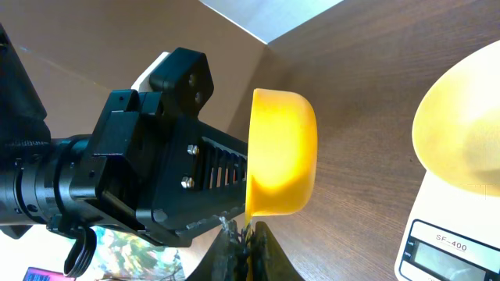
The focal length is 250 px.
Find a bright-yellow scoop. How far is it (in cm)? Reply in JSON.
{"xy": [283, 131], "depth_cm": 9.8}
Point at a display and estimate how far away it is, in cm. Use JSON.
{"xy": [431, 257], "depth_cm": 22.0}
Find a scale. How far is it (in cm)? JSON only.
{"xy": [450, 243], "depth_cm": 21.1}
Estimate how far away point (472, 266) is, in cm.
19.5
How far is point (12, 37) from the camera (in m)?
0.687
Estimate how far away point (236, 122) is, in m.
0.870
